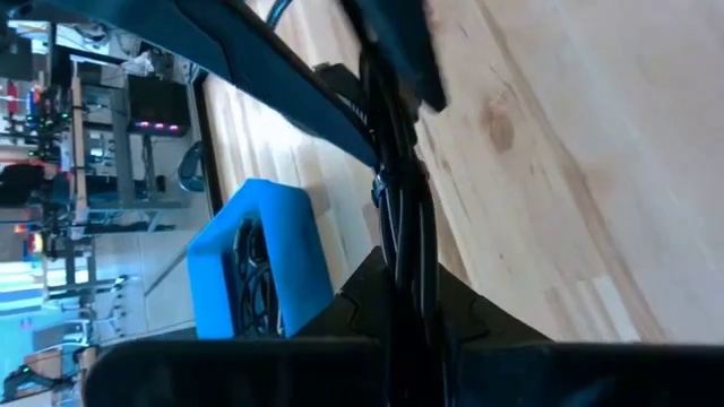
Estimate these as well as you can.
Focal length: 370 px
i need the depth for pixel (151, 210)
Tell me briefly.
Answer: Roughly 328 cm.
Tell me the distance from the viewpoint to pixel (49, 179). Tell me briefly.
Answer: 312 cm.
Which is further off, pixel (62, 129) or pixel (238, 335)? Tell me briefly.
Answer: pixel (62, 129)
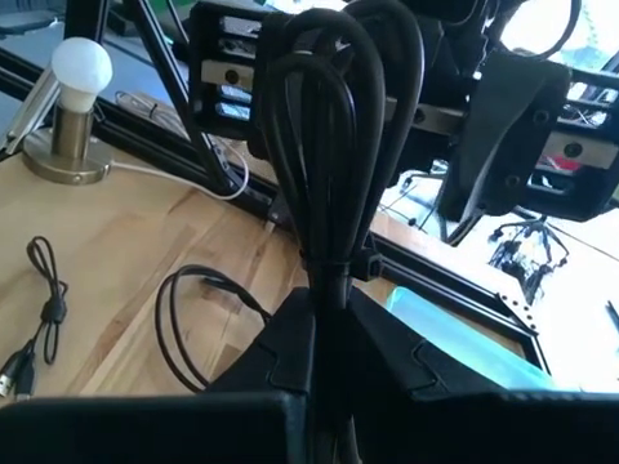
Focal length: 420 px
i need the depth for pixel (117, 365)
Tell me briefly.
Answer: Roughly 34 cm.
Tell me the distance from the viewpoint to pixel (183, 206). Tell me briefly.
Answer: 54 cm.
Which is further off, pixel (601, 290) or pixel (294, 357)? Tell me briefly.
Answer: pixel (601, 290)
